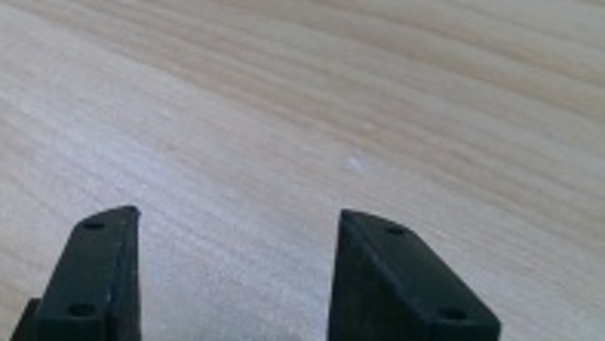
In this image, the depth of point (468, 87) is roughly 0.16 metres.
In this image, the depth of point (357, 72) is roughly 0.16 metres.
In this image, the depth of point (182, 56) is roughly 0.15 metres.
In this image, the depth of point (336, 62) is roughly 0.16 metres.
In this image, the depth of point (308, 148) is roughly 0.14 metres.
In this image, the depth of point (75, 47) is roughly 0.15 metres.
